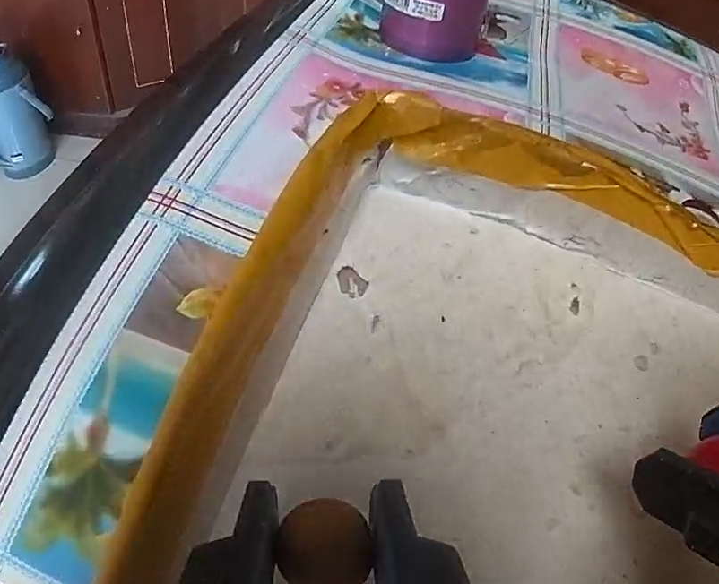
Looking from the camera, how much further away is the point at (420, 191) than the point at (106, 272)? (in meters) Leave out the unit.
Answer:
0.028
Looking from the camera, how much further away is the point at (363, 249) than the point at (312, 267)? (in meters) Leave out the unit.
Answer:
0.028
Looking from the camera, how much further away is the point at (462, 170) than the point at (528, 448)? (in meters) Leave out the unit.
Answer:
0.035
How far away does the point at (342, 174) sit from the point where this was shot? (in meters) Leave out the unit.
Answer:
0.170
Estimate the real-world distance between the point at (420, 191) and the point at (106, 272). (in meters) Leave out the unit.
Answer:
0.119
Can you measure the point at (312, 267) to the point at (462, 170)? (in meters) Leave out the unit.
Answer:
0.070
